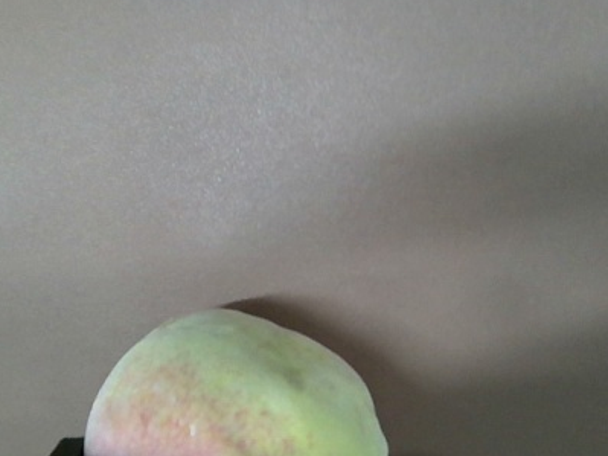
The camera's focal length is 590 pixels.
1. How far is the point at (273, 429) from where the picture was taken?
Around 125 mm.
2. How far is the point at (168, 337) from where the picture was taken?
Around 141 mm.
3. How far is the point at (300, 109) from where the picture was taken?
Around 168 mm.
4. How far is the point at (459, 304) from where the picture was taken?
Around 165 mm.
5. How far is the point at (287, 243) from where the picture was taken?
Around 175 mm.
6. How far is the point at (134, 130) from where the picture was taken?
Around 182 mm.
